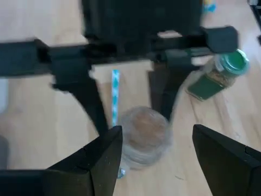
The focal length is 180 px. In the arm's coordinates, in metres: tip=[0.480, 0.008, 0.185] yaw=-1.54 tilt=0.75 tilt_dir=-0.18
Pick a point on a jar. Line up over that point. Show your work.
Jar: pixel (141, 136)
Going straight down, the gripper lands at: (154, 132)
Offset right in the picture: about -0.008 m
Offset up in the picture: about -0.003 m
Picture right, in the arm's axes = (cos(yaw), sin(yaw)) = (cos(-1.54), sin(-1.54)) = (0.031, -1.000)
Picture up, in the arm's axes = (-sin(yaw), cos(yaw)) = (1.000, 0.031)
Move = offset right * picture right + offset up * picture up = -0.008 * (0.031, -1.000) + (-0.003) * (1.000, 0.031) = (-0.003, 0.008) m
New position = tip + move = (0.480, 0.008) + (-0.003, 0.008) = (0.477, 0.016) m
Length of the move = sqrt((-0.003)^2 + 0.008^2) = 0.009 m
Lined up to begin with (within 0.02 m)? 0.009 < 0.02, so yes
